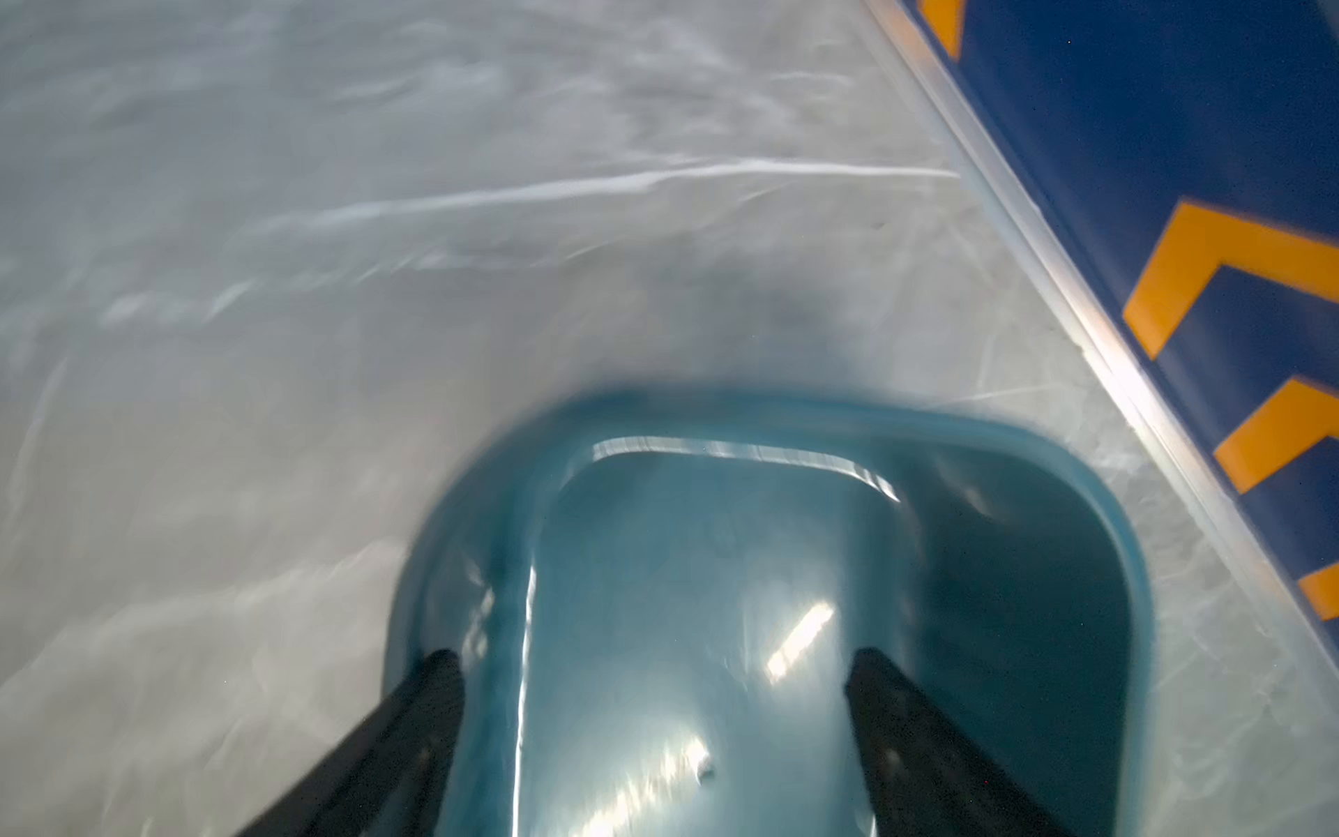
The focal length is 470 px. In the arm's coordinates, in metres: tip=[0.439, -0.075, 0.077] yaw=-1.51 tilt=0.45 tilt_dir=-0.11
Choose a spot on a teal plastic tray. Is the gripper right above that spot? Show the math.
Teal plastic tray: at (657, 568)
Spot straight below the gripper: (634, 565)
Error right in the picture ≈ 0.008 m
Error up in the picture ≈ -0.001 m
Picture right, in the arm's axes = (cos(yaw), sin(yaw)) = (cos(-1.51), sin(-1.51)) = (0.061, -0.998)
Picture up, in the arm's axes = (-sin(yaw), cos(yaw)) = (0.998, 0.061)
Move = error right · picture right + error up · picture up = 0.008 · (0.061, -0.998) + (-0.001) · (0.998, 0.061) = (-0.001, -0.008) m
New position = tip + move = (0.439, -0.075) + (-0.001, -0.008) = (0.438, -0.083) m
Distance to move = √((-0.001)² + (-0.008)²) = 0.008 m
Lined up (within 0.02 m)? 0.008 < 0.02, so yes
